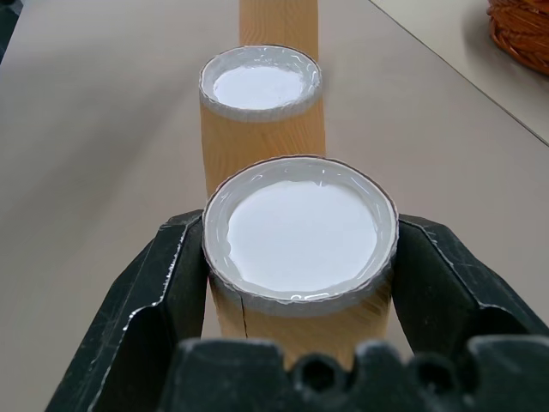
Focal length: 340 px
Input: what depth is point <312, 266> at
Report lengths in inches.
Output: 3.2in
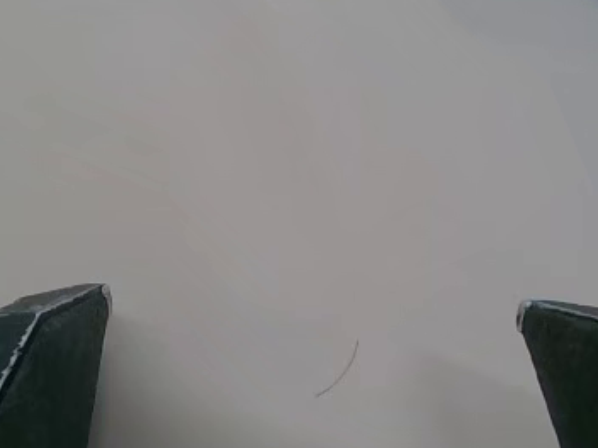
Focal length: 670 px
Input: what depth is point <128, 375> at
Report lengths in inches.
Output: 4.1in
